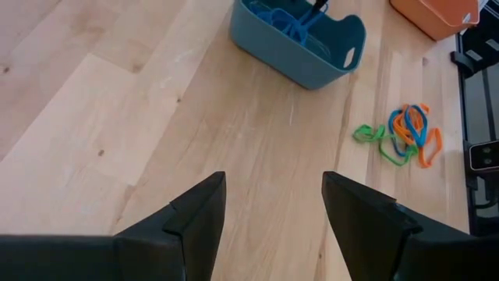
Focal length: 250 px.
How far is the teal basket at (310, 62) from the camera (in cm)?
28.0
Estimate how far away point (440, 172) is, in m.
0.363
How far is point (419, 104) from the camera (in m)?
0.387
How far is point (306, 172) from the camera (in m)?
0.280
